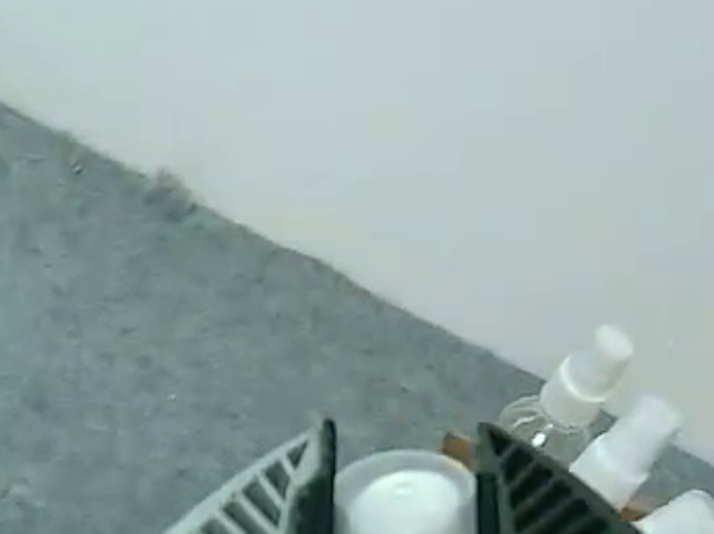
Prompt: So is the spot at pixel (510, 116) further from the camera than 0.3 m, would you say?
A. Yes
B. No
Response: A.

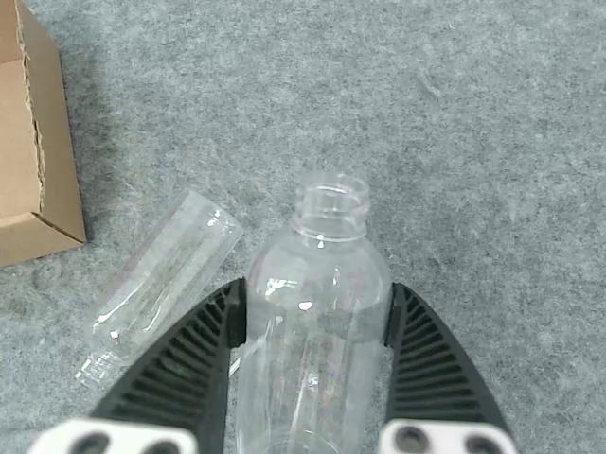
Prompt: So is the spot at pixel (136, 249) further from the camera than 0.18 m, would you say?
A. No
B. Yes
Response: B.

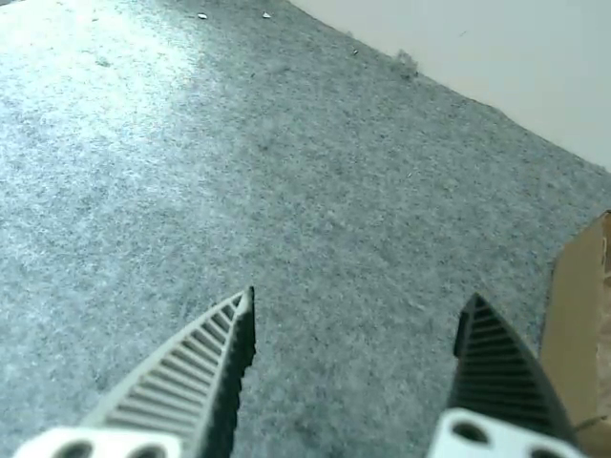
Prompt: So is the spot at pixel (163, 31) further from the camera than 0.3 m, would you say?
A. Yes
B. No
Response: A.

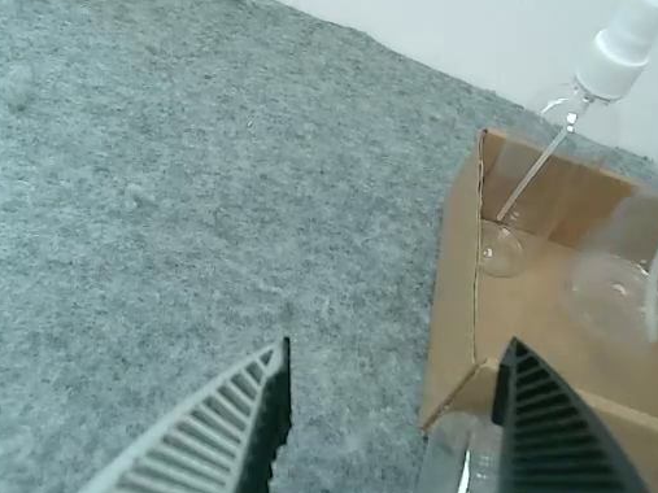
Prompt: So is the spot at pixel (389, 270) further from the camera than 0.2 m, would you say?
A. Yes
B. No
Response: A.

